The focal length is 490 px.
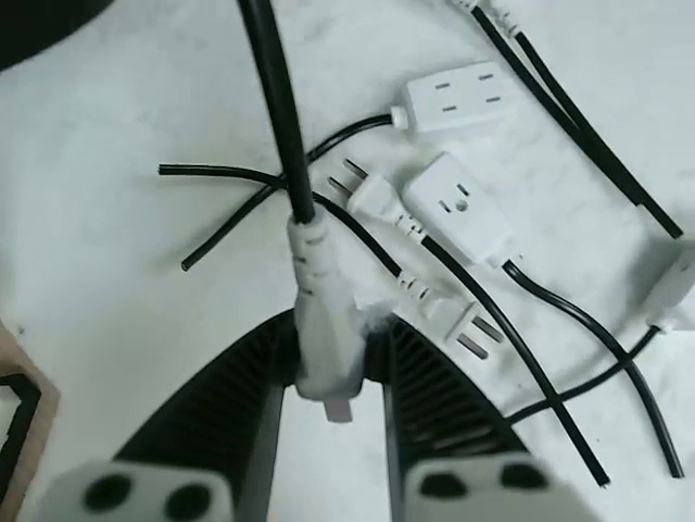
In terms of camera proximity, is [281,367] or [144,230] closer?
[281,367]

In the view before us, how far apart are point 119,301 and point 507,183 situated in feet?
0.64

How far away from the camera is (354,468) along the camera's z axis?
21.9 centimetres

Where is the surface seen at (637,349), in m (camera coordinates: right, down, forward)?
(0.132, 0.041, 0.232)

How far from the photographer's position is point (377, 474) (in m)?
0.22

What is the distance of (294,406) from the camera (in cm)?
22.2

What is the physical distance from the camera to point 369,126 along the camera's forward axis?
0.25 meters

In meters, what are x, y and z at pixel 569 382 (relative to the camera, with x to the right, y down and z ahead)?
(0.100, 0.057, 0.232)

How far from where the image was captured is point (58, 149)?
239mm

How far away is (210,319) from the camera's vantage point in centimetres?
22.8

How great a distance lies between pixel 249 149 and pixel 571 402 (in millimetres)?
198

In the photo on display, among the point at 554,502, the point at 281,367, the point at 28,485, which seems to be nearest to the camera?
the point at 554,502

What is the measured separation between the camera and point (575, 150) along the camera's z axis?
0.837ft

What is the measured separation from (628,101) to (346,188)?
158 millimetres

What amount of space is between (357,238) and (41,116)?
0.17 m

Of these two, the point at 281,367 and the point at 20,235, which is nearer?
the point at 281,367

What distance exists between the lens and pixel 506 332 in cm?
22.6

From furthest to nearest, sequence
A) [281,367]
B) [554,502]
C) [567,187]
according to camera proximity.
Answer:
[567,187] > [281,367] > [554,502]

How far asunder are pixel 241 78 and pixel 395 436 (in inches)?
8.50

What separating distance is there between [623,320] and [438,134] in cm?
12.8

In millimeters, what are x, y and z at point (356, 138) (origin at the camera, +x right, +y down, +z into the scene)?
(0, -62, 249)

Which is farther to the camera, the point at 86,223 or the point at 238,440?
the point at 86,223

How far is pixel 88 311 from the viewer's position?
0.740ft
